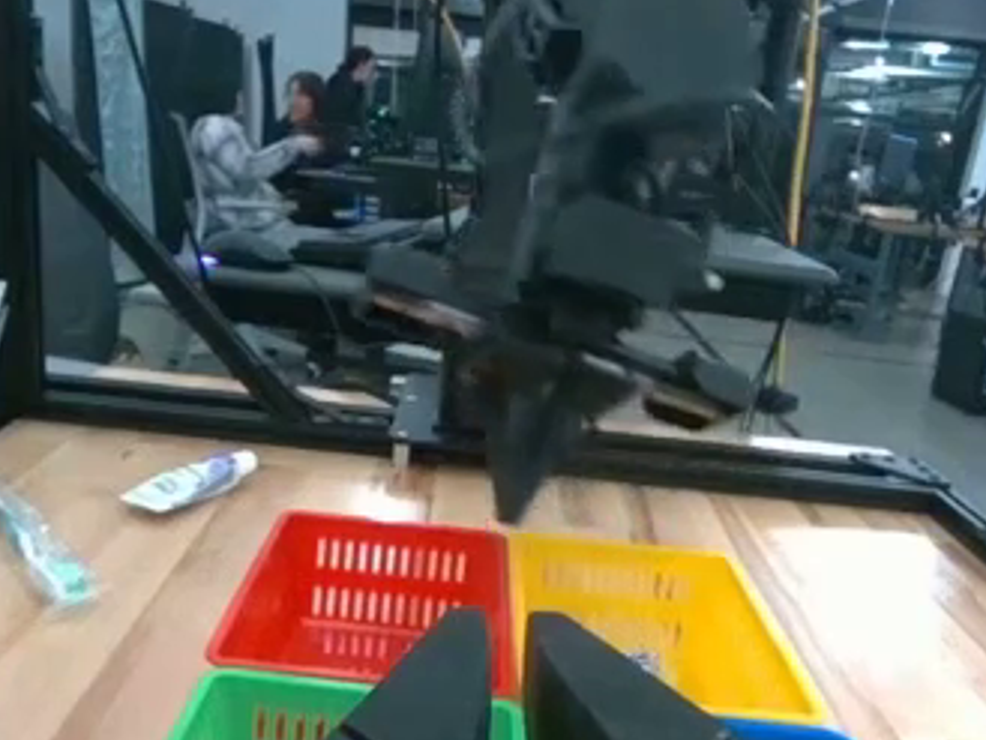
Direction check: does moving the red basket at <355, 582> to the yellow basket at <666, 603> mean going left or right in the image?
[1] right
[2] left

[1] right

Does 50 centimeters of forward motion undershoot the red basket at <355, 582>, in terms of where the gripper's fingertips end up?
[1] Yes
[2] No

[2] No

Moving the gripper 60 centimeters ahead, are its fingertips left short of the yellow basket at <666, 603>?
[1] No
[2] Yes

[1] No

